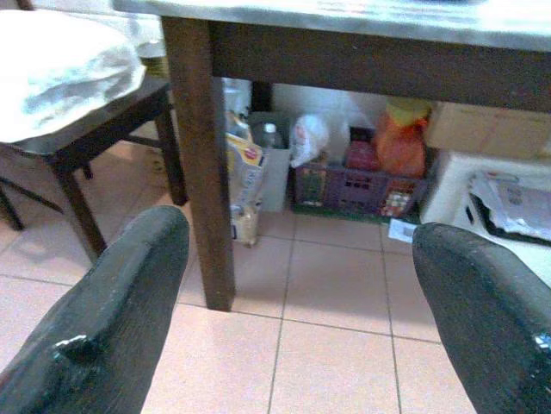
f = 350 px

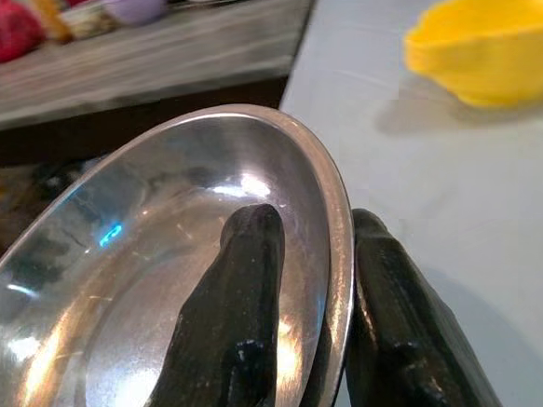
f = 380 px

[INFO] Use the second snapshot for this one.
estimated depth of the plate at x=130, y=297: 0.172 m.
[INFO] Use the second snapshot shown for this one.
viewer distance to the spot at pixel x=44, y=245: 0.178 m.
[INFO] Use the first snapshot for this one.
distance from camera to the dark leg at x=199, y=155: 0.574 m.
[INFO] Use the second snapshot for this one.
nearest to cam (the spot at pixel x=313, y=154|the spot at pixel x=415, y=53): The spot at pixel x=313, y=154.
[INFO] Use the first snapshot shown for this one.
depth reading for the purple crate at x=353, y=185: 1.133 m.
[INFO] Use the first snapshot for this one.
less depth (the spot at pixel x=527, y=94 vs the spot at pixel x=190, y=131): The spot at pixel x=527, y=94.
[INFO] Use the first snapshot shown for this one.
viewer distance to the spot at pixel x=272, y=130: 1.038 m.
